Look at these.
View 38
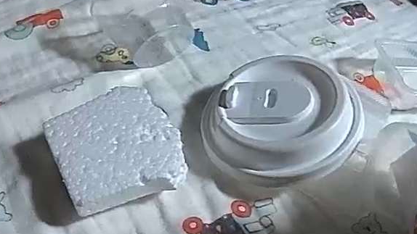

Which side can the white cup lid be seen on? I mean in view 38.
right

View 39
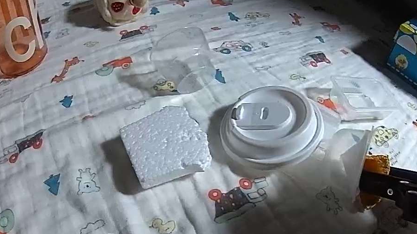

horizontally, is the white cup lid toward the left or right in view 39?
right

